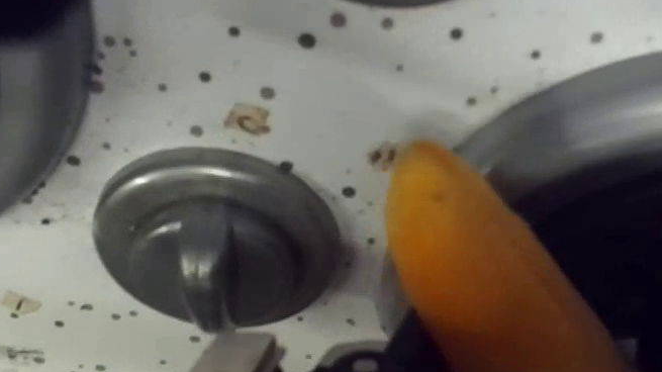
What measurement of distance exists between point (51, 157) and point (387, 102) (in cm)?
7.1

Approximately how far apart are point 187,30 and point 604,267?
0.093m

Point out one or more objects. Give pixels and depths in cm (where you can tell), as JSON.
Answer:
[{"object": "carrot plush", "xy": [537, 319]}, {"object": "knob", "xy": [215, 250], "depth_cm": 16.7}]

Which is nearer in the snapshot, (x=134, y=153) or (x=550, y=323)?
(x=550, y=323)

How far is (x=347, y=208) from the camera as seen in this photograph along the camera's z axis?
0.171 m

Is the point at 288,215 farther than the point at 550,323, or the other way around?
the point at 288,215

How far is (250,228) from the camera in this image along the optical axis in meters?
0.168

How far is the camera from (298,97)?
153mm

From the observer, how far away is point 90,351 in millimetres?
214

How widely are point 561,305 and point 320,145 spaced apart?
0.064m

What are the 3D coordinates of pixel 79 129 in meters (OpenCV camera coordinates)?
(-0.051, -0.011, 0.163)

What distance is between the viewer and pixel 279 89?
152mm

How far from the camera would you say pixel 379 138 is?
0.158m

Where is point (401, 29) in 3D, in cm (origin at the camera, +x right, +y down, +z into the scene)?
(1.3, -2.9, 14.0)

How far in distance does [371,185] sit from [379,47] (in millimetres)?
35

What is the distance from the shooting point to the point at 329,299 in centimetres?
19.2

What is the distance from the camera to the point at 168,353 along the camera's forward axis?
212 mm
